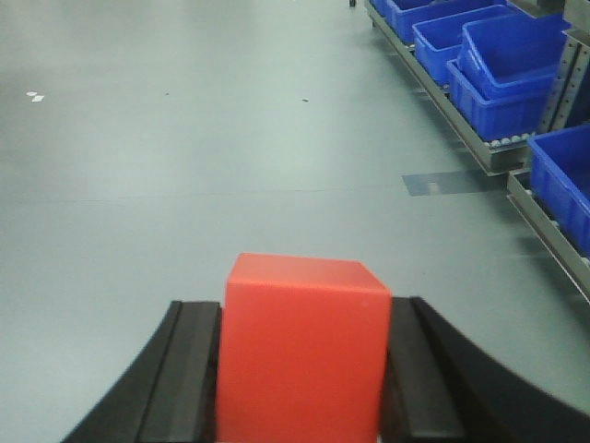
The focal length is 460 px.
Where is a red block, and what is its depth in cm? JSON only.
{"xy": [306, 323], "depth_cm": 10.1}
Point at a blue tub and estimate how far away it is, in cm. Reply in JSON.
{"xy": [566, 159], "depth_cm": 129.1}
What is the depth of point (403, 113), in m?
2.110
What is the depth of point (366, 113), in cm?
212.2
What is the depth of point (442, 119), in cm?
205.2
